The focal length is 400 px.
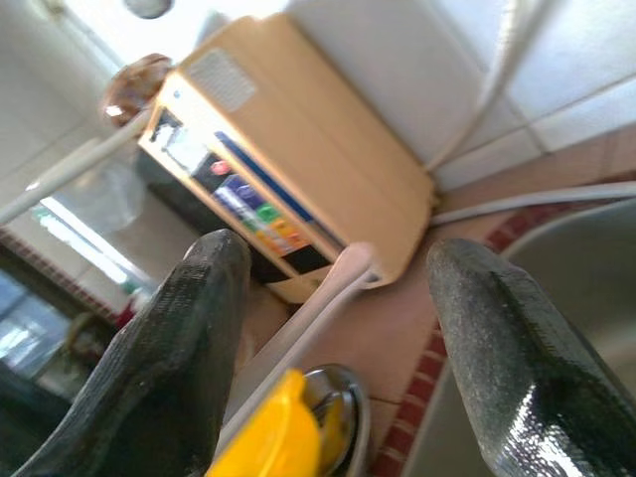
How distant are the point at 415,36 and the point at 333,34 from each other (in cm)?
9.1

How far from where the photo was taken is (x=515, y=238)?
1.118 feet

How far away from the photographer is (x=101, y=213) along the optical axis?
0.500 m

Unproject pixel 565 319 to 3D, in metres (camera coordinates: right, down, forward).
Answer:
(0.040, 0.014, 0.065)

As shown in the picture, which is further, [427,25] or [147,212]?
[147,212]

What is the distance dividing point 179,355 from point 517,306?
2.18 inches

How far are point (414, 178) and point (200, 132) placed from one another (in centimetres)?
22.8

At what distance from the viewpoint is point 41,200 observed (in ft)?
1.275

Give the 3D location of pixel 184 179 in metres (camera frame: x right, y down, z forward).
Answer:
(-0.147, -0.058, 0.434)

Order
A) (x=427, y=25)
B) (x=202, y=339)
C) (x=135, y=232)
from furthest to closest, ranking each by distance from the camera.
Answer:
1. (x=135, y=232)
2. (x=427, y=25)
3. (x=202, y=339)

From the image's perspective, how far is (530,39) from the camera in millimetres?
315

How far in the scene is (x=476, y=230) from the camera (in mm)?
381

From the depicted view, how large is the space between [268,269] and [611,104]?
377 millimetres

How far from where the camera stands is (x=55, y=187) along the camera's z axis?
39.6cm

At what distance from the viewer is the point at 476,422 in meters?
0.074

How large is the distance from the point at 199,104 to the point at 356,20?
17.8 centimetres

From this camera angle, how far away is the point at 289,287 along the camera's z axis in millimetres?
506

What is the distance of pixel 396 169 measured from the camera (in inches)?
16.49

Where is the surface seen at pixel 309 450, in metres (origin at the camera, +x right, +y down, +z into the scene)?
(-0.007, 0.157, 0.284)

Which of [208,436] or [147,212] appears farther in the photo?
[147,212]

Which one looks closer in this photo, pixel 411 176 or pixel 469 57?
pixel 469 57

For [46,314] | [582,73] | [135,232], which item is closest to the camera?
[582,73]
